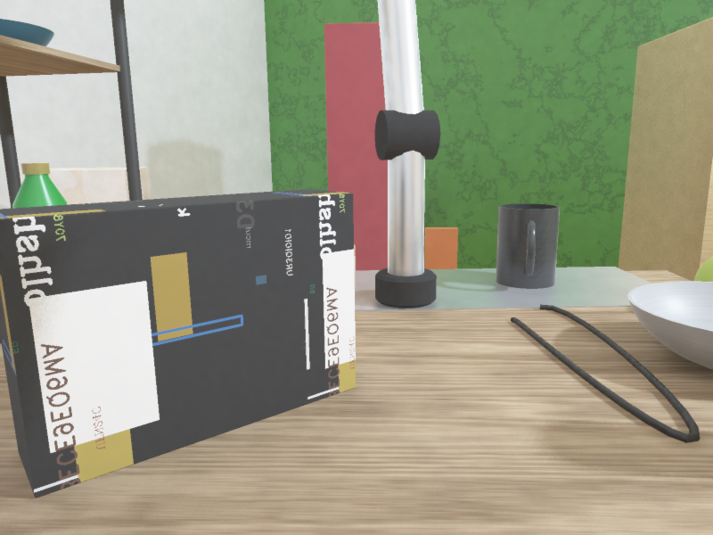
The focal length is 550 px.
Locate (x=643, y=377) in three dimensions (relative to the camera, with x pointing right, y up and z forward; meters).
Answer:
(0.228, -0.088, 0.439)

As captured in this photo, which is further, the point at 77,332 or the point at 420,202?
the point at 420,202

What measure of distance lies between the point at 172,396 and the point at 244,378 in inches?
1.89

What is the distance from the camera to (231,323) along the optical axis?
0.351 metres

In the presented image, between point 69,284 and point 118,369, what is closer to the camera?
point 69,284

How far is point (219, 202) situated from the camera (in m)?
0.334

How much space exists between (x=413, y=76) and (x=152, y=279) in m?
0.406

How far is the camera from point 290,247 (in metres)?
0.369

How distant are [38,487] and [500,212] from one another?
0.592m

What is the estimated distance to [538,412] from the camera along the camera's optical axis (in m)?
0.384

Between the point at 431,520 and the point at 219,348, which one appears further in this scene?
the point at 219,348

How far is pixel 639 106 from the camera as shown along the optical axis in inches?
76.49

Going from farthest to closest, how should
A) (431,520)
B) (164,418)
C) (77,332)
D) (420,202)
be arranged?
(420,202) → (164,418) → (77,332) → (431,520)

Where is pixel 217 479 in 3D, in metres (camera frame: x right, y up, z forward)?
(-0.078, -0.119, 0.310)

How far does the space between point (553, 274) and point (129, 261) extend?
567mm

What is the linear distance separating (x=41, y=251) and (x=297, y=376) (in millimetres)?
183

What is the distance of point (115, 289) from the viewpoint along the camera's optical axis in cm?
30.3

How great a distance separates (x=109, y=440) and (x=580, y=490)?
26.3 cm

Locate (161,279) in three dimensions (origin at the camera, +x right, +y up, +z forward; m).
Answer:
(-0.112, -0.007, 0.318)

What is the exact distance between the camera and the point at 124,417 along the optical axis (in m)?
0.317

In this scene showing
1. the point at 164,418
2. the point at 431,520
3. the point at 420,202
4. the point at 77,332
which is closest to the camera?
the point at 431,520

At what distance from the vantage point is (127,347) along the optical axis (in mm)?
312

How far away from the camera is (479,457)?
328mm
